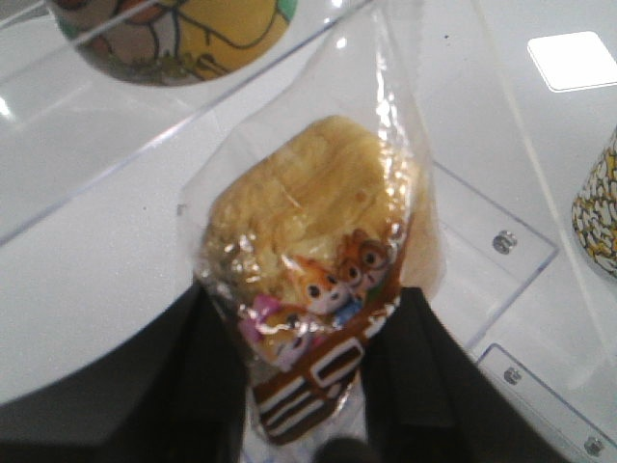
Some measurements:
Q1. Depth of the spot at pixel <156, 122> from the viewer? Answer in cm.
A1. about 39.2 centimeters

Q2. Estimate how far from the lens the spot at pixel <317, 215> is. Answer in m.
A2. about 0.107 meters

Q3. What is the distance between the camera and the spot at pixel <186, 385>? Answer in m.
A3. about 0.086 meters

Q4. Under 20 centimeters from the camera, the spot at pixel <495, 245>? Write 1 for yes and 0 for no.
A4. 0

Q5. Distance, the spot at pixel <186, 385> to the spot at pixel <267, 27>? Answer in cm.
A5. about 8.6 centimeters

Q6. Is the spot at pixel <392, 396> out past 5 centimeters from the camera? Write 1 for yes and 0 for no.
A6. 1

